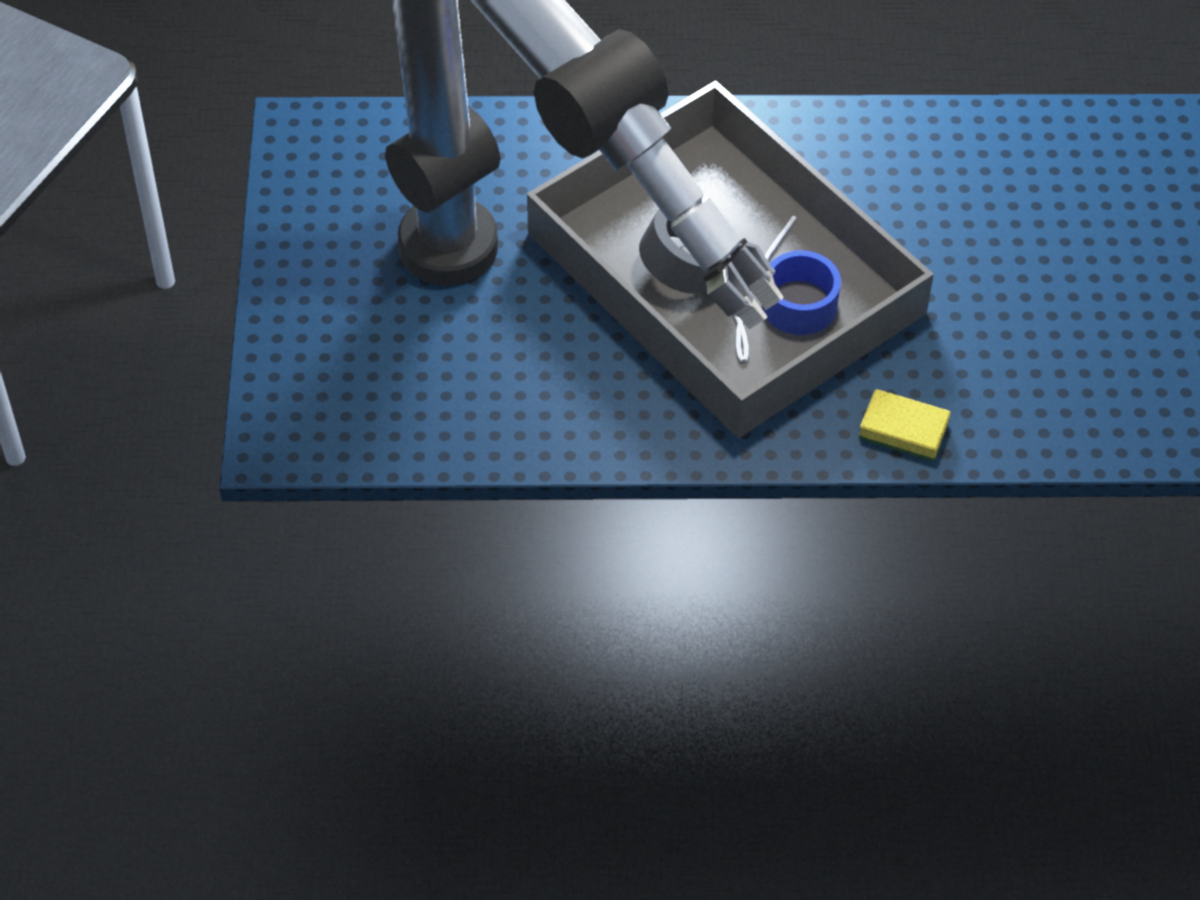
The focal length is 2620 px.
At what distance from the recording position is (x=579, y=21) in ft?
8.695

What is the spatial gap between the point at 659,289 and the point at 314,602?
789 millimetres

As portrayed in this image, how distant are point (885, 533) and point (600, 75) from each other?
4.282 feet

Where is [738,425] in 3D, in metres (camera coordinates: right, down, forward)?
(0.161, -0.028, 3.033)

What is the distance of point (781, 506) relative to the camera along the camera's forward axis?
3.761m

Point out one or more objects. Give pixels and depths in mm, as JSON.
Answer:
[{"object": "sponge", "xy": [904, 425], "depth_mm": 3032}]

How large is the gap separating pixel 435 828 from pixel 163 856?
1.173ft

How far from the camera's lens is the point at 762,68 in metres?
4.266

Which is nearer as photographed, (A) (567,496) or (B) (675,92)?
(A) (567,496)

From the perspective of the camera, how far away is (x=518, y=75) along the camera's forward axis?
4253 mm

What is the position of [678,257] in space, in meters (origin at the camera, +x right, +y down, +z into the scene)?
(0.093, -0.228, 3.103)

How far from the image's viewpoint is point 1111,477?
3023mm

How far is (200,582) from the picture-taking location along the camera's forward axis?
3680mm

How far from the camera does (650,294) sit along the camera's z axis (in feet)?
10.412

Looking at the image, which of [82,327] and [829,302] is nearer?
[829,302]

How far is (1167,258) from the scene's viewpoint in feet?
10.549

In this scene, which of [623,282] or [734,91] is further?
[734,91]

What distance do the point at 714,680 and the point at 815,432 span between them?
0.638 metres
